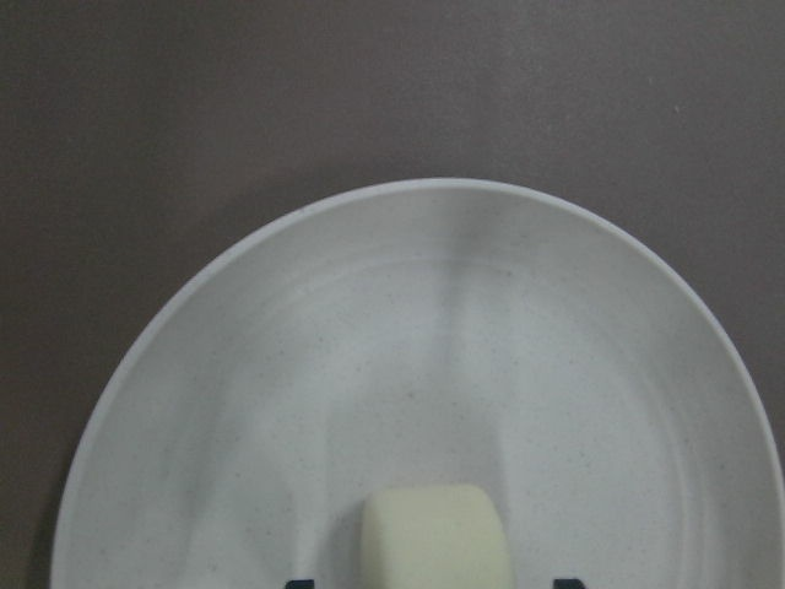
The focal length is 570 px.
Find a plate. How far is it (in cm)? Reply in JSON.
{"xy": [412, 331], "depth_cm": 17.6}
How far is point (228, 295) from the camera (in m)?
0.152
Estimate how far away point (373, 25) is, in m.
0.190
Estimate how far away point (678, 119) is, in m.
0.210
